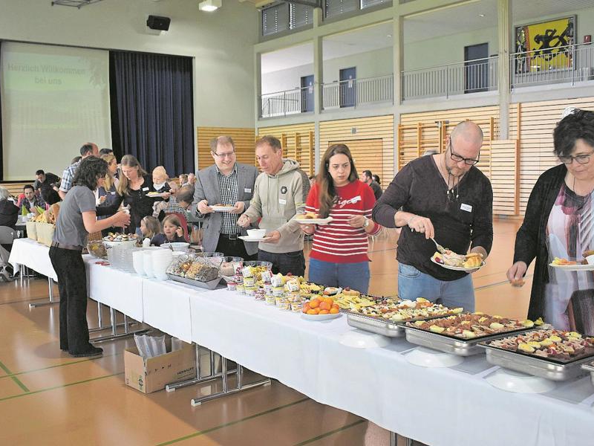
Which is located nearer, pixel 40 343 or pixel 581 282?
pixel 581 282

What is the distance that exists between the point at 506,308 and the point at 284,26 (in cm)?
1575

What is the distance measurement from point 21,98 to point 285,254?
560 inches

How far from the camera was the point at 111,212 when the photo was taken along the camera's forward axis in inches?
212

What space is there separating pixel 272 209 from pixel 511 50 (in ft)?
42.6

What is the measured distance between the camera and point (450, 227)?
107 inches

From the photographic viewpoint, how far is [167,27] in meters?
17.8

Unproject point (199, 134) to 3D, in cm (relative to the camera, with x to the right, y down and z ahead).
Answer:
(-305, -277, 1896)

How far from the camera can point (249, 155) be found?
20376mm

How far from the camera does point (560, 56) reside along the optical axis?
1829 cm

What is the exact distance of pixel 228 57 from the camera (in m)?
19.5

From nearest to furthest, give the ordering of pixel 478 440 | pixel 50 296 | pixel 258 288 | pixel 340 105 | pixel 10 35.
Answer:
pixel 478 440
pixel 258 288
pixel 50 296
pixel 10 35
pixel 340 105

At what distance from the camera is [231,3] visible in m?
19.3

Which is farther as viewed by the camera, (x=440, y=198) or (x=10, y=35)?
(x=10, y=35)

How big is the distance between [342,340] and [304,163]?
57.2 ft

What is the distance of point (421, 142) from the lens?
53.9 ft

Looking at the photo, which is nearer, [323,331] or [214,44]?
[323,331]

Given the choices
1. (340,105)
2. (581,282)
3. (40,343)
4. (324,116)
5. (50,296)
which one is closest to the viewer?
(581,282)

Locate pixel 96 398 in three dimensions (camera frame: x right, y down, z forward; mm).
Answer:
(-1165, 1022, 3508)

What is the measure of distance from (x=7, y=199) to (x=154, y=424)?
5.89 metres

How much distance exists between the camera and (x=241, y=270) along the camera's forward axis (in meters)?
3.20

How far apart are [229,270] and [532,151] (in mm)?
13159

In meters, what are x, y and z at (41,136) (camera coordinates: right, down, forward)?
(-6.77, -2.29, 15.90)
